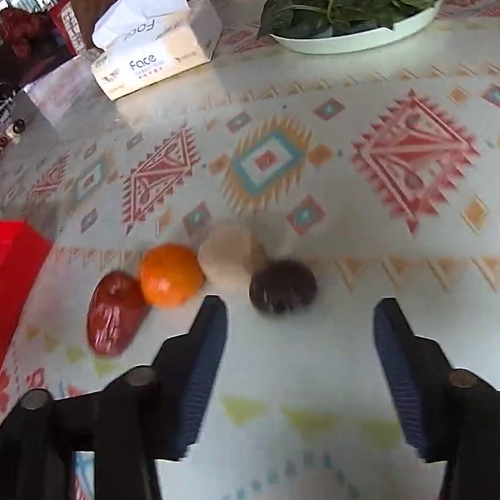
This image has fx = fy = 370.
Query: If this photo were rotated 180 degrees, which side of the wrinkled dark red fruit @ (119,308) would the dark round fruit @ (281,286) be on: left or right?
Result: left
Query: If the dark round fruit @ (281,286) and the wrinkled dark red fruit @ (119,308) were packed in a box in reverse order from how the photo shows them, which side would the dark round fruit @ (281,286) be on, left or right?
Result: left
